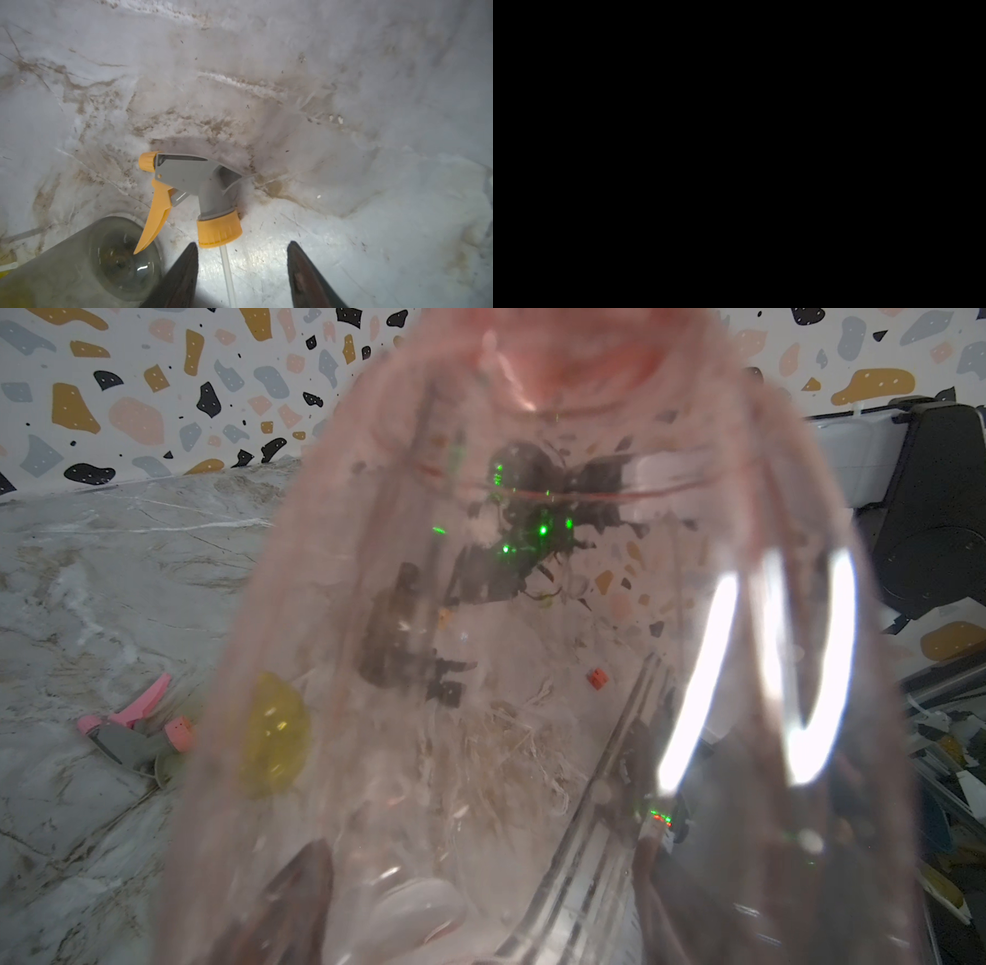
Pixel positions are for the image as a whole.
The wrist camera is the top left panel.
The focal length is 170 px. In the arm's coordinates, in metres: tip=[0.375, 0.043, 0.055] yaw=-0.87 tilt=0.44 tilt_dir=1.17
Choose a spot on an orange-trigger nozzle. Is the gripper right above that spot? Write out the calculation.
Orange-trigger nozzle: at (194, 183)
Where the gripper would land: (254, 219)
Error right in the image ≈ -0.039 m
Error up in the image ≈ 0.028 m
Image right, in the arm's axes = (cos(yaw), sin(yaw)) = (cos(-0.87), sin(-0.87)) = (0.645, -0.764)
Image up, in the arm's axes = (-sin(yaw), cos(yaw)) = (0.764, 0.645)
Move = error right × image right + error up × image up = -0.039 × (0.645, -0.764) + 0.028 × (0.764, 0.645) = (-0.004, 0.048) m
Goal = tip + move = (0.375, 0.043) + (-0.004, 0.048) = (0.371, 0.091) m
Length of the move = √((-0.004)² + 0.048²) = 0.048 m
Lined up (within 0.02 m)? 0.048 ≥ 0.02, so no
